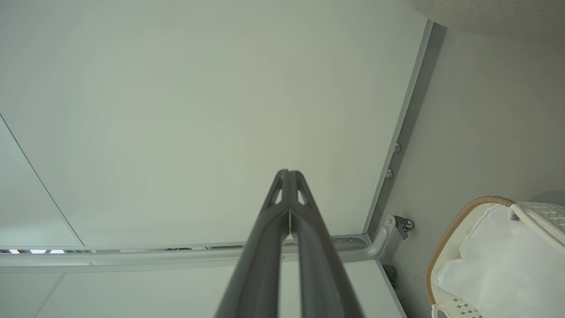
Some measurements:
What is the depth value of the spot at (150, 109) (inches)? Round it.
23 in
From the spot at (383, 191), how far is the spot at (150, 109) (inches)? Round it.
35 in
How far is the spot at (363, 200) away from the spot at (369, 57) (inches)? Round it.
20 in
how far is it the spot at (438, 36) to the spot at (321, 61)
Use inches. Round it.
13 in
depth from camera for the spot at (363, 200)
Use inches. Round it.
33 in
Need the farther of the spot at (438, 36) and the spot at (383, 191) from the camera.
The spot at (383, 191)
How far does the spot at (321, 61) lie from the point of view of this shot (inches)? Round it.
23 in
